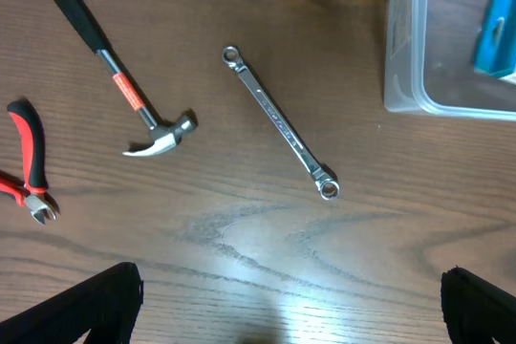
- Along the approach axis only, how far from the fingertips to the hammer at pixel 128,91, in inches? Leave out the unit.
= 8.0
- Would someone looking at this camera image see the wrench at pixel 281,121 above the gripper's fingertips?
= yes
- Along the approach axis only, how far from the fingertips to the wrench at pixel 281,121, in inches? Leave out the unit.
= 8.0
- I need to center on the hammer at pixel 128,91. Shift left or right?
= left
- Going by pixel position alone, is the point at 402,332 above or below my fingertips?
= below
